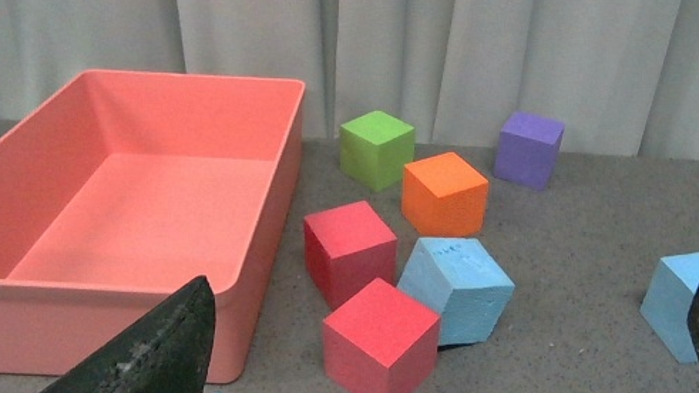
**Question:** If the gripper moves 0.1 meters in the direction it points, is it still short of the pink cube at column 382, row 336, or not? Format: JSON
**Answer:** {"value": true}

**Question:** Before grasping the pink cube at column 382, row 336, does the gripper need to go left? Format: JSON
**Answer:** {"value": true}

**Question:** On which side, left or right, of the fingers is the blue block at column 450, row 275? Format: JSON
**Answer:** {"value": "right"}

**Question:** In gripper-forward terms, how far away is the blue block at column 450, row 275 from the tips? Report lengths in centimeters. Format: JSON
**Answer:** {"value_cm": 25.4}

